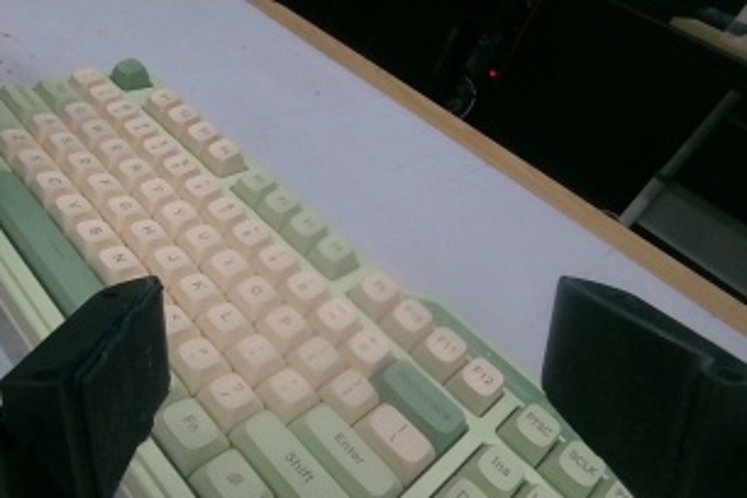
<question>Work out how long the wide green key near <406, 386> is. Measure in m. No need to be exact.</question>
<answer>Around 0.04 m, longest side.</answer>
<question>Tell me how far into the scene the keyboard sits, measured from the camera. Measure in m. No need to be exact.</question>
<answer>I'd say 0.18 m.</answer>
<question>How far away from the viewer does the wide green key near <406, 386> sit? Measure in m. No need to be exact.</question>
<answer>Close to 0.20 m.</answer>
